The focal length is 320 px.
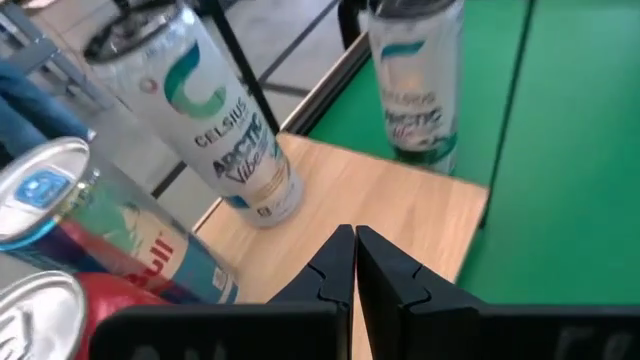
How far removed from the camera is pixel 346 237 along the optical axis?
94 millimetres

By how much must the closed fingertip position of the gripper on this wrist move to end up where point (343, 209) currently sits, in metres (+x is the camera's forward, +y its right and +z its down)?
(0.142, 0.006, 0.002)

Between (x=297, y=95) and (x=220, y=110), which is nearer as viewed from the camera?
(x=220, y=110)

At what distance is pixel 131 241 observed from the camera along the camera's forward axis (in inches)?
5.95

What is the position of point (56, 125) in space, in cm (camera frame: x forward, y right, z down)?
(202.3, -168.1, -35.8)

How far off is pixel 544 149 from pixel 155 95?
0.313 metres

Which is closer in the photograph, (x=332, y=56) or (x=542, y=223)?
(x=542, y=223)

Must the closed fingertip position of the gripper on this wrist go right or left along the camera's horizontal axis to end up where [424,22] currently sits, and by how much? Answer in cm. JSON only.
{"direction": "right", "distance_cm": 4.6}

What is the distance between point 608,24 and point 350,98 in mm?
305

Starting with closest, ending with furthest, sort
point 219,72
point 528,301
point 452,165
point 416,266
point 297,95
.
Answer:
point 416,266 → point 219,72 → point 528,301 → point 452,165 → point 297,95

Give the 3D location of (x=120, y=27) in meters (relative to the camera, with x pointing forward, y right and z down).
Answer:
(0.158, -0.100, -0.076)

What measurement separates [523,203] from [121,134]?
2.513 meters

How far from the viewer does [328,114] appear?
0.397 m

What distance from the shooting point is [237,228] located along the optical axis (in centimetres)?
26.7

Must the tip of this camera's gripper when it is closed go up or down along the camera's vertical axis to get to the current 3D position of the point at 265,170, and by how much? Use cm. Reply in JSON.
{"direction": "up", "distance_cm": 2.7}

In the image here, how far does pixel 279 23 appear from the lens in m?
2.538

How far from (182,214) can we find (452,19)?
63.17 inches

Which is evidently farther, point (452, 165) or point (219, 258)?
point (452, 165)

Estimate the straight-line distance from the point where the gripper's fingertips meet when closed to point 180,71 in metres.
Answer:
0.112

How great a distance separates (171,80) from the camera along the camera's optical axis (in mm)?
150

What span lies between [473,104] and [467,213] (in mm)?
177

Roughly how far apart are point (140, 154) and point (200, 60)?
2.134 metres

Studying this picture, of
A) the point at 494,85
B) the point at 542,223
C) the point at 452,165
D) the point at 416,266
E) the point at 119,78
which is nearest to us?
the point at 416,266

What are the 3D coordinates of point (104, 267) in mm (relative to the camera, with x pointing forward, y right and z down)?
(145, -99, 38)

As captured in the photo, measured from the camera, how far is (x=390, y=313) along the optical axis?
67mm

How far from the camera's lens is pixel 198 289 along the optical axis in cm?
19.3

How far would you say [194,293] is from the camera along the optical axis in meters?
0.191
